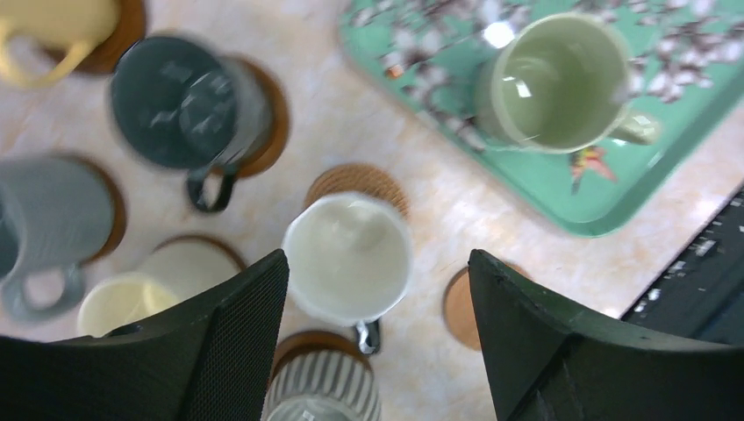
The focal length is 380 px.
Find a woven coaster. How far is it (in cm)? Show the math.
Location: (354, 182)
Edges: (313, 183), (402, 191)
Size in the image = √((402 − 313)² + (191 − 183)²) = 89 px
Actual size ≈ 8.2 cm
Distance from the camera = focal length × actual size ÷ size in the image = 380 × 8.2 ÷ 89 = 35.0 cm
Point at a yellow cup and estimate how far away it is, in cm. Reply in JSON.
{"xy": [53, 26], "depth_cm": 28.4}
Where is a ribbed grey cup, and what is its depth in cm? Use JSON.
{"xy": [319, 391], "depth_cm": 29.2}
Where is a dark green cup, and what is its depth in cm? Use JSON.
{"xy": [179, 101], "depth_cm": 31.3}
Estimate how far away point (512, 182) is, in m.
0.334
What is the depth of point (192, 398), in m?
0.072
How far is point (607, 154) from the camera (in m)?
0.331
